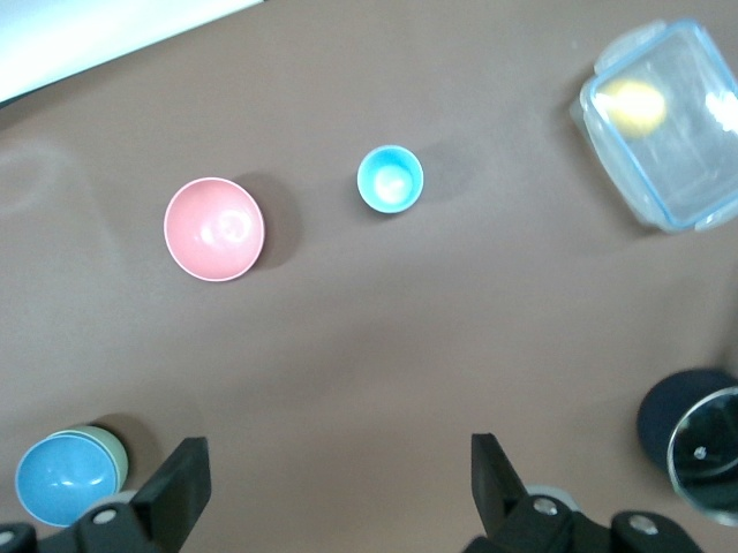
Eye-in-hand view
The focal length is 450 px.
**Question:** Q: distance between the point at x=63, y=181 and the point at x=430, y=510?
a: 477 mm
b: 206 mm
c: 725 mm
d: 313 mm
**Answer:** c

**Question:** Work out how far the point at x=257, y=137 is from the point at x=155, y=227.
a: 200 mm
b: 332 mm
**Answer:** a

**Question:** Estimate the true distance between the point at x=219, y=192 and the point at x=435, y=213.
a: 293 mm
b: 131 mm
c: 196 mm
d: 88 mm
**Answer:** a

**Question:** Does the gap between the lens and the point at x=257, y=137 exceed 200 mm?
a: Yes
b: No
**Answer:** a

